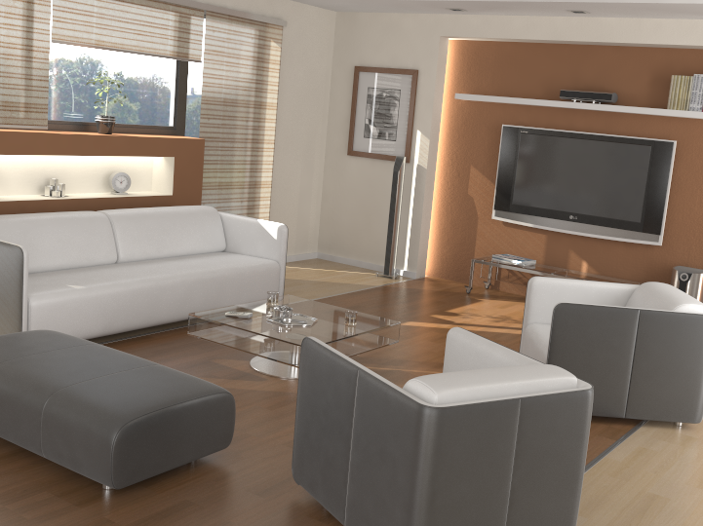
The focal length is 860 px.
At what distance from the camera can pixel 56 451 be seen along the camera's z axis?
3.48m

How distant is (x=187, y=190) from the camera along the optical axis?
7321 mm

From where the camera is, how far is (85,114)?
6799 millimetres

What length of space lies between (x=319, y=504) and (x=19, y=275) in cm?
234

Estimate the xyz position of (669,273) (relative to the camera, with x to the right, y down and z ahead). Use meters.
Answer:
(2.69, 0.09, 7.20)

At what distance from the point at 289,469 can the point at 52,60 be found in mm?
4094

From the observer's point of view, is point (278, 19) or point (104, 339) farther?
point (278, 19)

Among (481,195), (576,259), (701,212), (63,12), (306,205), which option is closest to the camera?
(63,12)

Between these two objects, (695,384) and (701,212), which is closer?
(695,384)

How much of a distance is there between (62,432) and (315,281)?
4.53m

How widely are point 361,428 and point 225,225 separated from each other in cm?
406

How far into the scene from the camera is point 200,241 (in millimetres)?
6662

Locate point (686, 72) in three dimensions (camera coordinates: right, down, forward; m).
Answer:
(2.76, -1.57, 6.96)

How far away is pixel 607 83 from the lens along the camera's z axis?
735 centimetres

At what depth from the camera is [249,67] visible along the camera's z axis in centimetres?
777

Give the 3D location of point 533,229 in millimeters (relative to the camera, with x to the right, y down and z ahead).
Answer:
(1680, -310, 7887)

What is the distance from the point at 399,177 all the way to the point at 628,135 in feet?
6.96

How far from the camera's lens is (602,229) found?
7.43m

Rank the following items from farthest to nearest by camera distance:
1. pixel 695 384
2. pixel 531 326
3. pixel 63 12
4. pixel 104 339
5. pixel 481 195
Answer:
1. pixel 481 195
2. pixel 63 12
3. pixel 104 339
4. pixel 531 326
5. pixel 695 384

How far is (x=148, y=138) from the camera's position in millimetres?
6892

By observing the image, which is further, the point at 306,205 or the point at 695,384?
the point at 306,205

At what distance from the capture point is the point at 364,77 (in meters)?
8.52

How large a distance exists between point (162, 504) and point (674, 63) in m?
5.60
